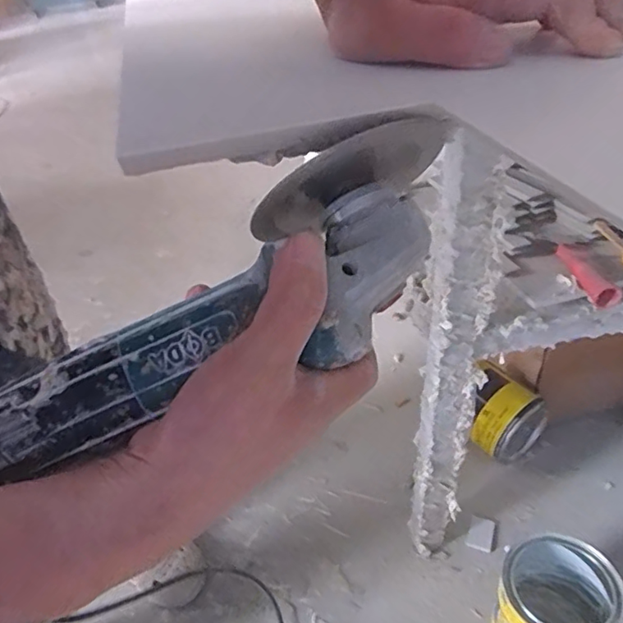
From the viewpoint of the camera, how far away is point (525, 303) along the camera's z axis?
638 mm

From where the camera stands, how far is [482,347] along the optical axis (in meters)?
0.67

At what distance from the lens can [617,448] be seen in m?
1.03

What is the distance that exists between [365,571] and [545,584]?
0.890 feet

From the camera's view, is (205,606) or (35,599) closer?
(35,599)

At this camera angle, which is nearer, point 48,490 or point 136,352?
point 48,490

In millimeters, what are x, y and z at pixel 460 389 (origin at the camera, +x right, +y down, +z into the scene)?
(186, 98, 692)

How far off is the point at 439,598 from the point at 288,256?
793mm

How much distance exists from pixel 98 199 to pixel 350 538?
178.4cm

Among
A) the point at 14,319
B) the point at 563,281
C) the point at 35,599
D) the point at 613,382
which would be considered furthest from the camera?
the point at 613,382

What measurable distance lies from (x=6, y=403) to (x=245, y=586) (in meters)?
0.75

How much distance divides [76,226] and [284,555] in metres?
1.60

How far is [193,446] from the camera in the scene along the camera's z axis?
8.79 inches

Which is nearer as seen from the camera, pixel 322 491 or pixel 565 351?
pixel 322 491

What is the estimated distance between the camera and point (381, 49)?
0.30 metres

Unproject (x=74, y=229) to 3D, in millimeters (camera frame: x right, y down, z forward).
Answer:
(-881, -303, 2070)

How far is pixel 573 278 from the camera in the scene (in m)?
0.64

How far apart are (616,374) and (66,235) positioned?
1.82 m

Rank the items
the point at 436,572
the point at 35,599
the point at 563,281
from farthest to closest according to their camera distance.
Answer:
the point at 436,572 > the point at 563,281 > the point at 35,599

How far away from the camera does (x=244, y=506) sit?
3.350 ft

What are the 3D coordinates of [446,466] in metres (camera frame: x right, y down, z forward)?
(0.191, 0.219, 0.775)

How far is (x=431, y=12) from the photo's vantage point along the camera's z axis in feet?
0.91

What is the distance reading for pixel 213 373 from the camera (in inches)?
9.02
